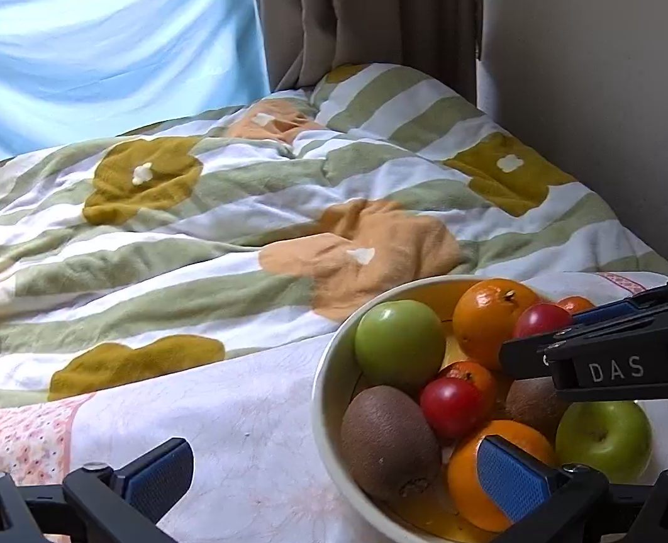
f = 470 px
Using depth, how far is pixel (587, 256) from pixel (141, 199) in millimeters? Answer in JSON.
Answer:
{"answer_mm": 742}
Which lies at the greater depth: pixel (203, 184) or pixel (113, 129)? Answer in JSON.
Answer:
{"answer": "pixel (113, 129)"}
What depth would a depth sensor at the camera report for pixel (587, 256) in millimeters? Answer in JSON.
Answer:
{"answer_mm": 597}
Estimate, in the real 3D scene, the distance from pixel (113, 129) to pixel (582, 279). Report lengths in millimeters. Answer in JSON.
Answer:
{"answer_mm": 1337}
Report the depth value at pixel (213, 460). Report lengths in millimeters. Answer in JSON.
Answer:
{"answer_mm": 259}
